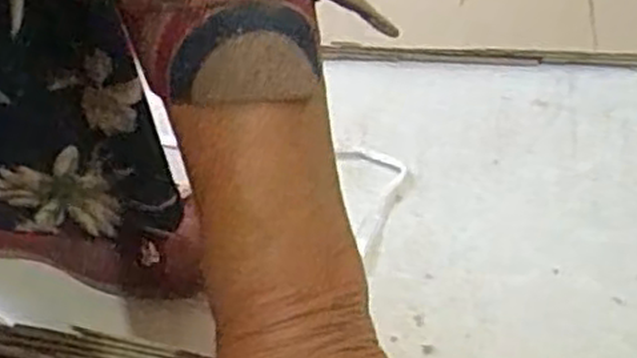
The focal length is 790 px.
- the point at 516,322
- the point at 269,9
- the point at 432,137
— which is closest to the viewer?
the point at 269,9

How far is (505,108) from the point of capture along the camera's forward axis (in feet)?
2.020

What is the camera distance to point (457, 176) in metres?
0.572

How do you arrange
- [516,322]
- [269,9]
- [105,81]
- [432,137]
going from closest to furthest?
[269,9], [105,81], [516,322], [432,137]

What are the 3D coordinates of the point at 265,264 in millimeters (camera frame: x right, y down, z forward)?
(-17, 28, 265)

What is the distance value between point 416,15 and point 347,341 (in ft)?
1.509

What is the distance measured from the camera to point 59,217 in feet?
1.612

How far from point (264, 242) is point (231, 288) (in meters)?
0.018

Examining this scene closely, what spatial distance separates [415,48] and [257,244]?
0.423 meters

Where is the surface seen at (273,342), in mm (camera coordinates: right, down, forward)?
(-14, 53, 261)

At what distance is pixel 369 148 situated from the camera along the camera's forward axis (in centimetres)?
59.5

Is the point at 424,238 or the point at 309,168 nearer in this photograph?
the point at 309,168

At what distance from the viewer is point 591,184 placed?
550mm

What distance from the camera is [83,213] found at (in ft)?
1.583

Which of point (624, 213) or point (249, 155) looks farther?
point (624, 213)

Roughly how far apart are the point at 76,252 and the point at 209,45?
0.968 ft

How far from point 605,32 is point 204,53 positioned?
0.465 meters

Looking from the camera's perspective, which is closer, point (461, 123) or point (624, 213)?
point (624, 213)

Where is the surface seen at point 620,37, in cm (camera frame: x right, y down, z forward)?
(24.4, -11.4, 62.4)

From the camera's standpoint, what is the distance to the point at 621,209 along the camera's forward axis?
1.747 ft

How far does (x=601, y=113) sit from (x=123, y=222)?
0.360 meters

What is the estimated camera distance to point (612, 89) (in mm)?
608

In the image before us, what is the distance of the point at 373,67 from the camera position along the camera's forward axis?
659mm
